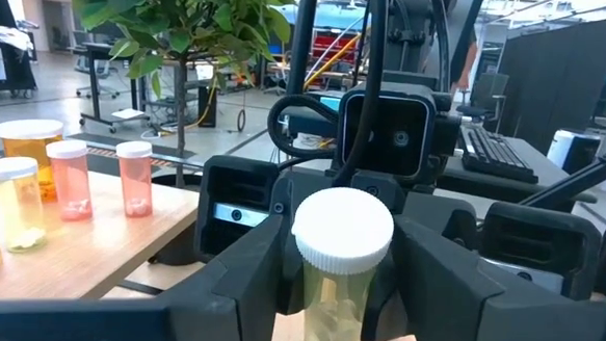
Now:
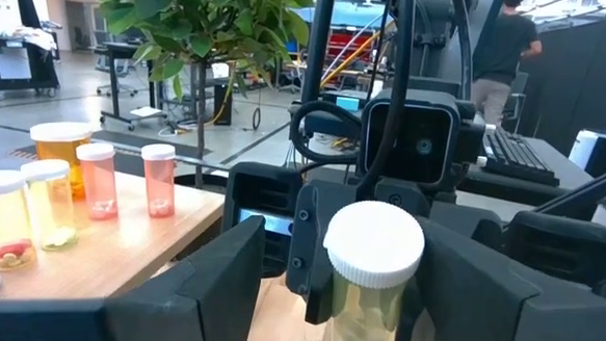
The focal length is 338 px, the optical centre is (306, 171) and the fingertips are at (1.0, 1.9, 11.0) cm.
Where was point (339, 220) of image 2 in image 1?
[308, 205]
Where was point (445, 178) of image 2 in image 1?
[422, 170]
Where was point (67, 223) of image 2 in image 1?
[36, 224]
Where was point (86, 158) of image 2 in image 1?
[57, 156]
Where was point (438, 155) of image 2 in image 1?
[414, 147]
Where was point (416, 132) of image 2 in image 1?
[392, 124]
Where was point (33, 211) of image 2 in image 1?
out of view
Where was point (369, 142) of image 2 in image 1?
[346, 134]
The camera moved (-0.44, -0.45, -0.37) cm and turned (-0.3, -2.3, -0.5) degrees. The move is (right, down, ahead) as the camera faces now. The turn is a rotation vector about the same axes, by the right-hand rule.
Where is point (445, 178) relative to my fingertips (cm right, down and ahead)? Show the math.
In image 1: (422, 170)
Lens distortion: small
Without the rotation = (422, 170) rotated by (0.3, 2.3, 0.5) degrees = (437, 169)
Disparity in y = 169 − 178 = -9 px, too small to triangulate
Estimated depth ≈ 17.9 cm
Right of the camera = (x − centre x) × depth / focal length = (445 − 306) × 17.9 / 338 = 7.4 cm
Down from the camera = (y − centre y) × depth / focal length = (178 − 171) × 17.9 / 338 = 0.4 cm
From the fingertips = (right, down, depth) − fingertips = (7.4, 0.4, 17.9) − (1.0, 1.9, 11.0) = (6.4, -1.5, 6.9) cm
Would closing now pinch that exact spot? no
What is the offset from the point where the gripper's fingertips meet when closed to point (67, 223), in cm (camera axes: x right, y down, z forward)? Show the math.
In image 1: (36, 224)
Lens distortion: small, but the point shifts too little to triangulate reliably
Estimated depth ≈ 24.6 cm
Right of the camera ≈ -17.7 cm
Down from the camera ≈ 3.8 cm
From the fingertips = (right, down, depth) − fingertips = (-17.7, 3.8, 24.6) − (1.0, 1.9, 11.0) = (-18.7, 1.9, 13.6) cm
Would closing now pinch that exact spot? no
